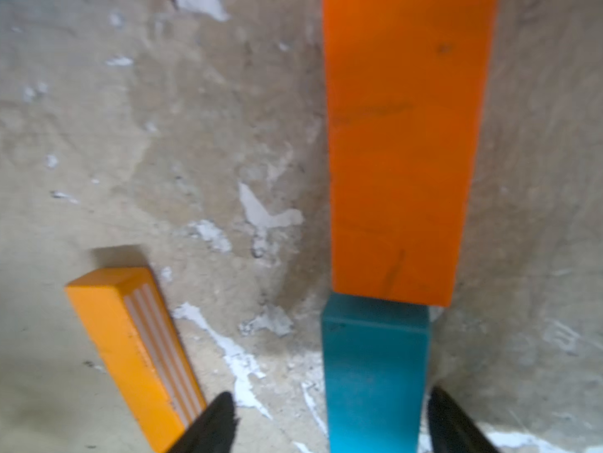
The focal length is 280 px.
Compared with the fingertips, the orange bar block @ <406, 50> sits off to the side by 0.5 inches right.
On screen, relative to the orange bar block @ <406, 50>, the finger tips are lower.
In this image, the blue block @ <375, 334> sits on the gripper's right.
